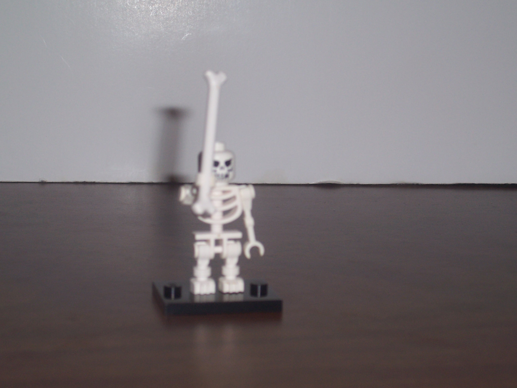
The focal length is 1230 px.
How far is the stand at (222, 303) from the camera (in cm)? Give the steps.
Opposite edges: (157, 303), (282, 299)
Real size ≈ 3.4 cm
Apparent size = √((282 - 157)² + (303 - 299)²) = 125 px
Depth = focal length × real size / apparent size = 1230 × 3.4 / 125 = 33.5 cm
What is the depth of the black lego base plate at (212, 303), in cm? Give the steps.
Opposite edges: (155, 299), (281, 299)
Real size ≈ 3.5 cm
Apparent size = 281 - 155 = 126 px
Depth = focal length × real size / apparent size = 1230 × 3.5 / 126 = 34.2 cm
